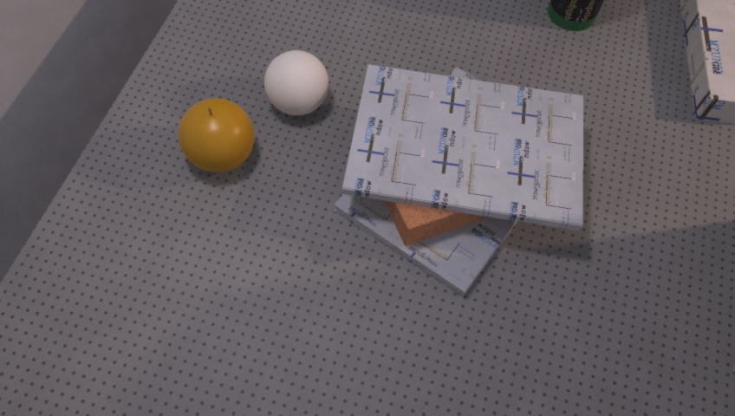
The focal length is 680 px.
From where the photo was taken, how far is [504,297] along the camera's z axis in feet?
2.06

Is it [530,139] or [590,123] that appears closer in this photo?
[530,139]

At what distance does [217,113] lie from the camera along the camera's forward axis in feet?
2.10

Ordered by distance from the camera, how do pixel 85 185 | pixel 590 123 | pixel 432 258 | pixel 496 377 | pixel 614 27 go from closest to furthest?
pixel 496 377
pixel 432 258
pixel 85 185
pixel 590 123
pixel 614 27

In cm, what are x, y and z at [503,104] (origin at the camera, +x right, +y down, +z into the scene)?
(13.4, -10.2, 66.6)

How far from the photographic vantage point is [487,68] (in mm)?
766

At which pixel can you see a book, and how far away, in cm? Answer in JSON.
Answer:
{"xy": [469, 147], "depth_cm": 64.0}

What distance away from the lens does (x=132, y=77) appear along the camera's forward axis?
2.437 feet

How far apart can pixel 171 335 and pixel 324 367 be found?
5.51 inches

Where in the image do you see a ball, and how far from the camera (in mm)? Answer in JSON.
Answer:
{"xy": [296, 82], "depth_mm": 671}

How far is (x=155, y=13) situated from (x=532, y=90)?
695 millimetres

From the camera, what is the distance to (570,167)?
63.2 cm

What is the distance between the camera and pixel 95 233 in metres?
0.65

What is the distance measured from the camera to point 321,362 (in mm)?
594

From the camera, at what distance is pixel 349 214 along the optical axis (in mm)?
652

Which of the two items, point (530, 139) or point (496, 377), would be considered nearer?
point (496, 377)

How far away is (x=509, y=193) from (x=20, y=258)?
0.46m

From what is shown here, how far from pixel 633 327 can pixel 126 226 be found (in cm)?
48.6

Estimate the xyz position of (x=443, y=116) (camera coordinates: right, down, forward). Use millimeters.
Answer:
(74, -89, 657)
